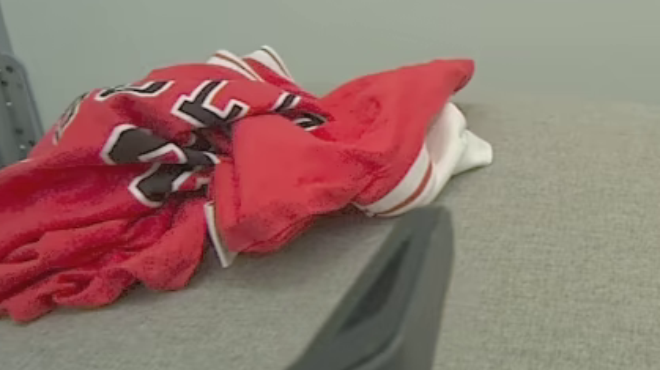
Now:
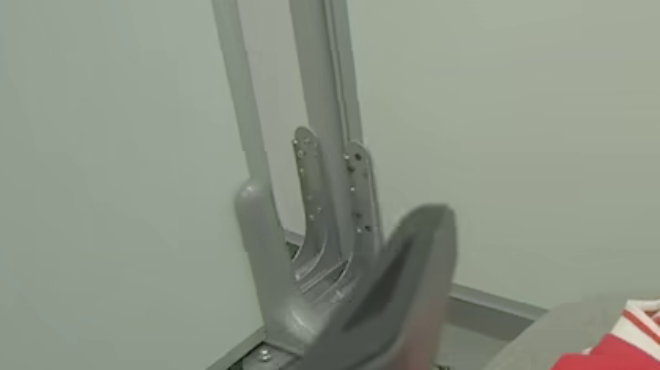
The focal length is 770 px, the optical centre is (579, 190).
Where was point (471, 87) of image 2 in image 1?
out of view
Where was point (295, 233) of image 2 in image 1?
out of view
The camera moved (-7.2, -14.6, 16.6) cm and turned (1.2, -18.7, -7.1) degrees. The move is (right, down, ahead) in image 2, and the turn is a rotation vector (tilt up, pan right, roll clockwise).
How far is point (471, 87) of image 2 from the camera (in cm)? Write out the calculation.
In image 1: out of view, so can't triangulate
Estimated depth: about 80.0 cm
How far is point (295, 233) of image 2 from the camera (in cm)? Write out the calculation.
In image 1: out of view, so can't triangulate
Estimated depth: about 97.2 cm
